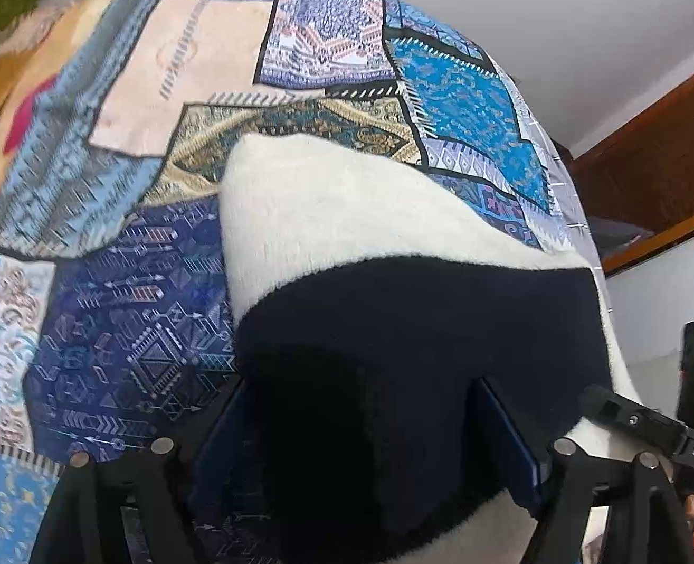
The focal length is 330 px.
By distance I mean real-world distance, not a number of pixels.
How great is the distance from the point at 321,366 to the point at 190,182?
205mm

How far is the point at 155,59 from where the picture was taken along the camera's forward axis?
269 millimetres

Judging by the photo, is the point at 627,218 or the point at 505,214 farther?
the point at 627,218

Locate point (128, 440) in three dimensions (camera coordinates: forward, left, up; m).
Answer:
(0.119, 0.109, -0.076)

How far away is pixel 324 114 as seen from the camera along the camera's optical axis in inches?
11.95

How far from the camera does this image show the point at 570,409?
0.416 feet

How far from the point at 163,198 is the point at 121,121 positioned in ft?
0.448

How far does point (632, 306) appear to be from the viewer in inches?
37.69

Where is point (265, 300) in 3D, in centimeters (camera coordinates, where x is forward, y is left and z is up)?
(11.5, 3.0, -0.7)

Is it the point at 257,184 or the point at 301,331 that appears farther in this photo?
the point at 257,184

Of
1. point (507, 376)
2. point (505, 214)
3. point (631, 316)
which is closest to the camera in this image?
point (507, 376)

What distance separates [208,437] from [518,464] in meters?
0.084

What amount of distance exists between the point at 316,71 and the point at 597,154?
2.229 meters

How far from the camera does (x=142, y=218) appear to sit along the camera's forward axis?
0.174m

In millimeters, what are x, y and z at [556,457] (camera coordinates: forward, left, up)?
(61, -53, -45)

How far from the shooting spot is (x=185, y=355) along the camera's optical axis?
0.473 ft

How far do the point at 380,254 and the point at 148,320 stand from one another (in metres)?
0.123

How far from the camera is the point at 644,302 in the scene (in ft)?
2.969

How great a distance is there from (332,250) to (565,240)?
0.434 m

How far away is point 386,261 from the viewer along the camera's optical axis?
0.398ft

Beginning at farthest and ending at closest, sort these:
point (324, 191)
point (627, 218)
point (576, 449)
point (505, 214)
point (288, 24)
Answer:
point (627, 218)
point (288, 24)
point (505, 214)
point (324, 191)
point (576, 449)

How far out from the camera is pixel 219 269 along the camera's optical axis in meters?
0.163

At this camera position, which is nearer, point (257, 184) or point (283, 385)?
point (283, 385)
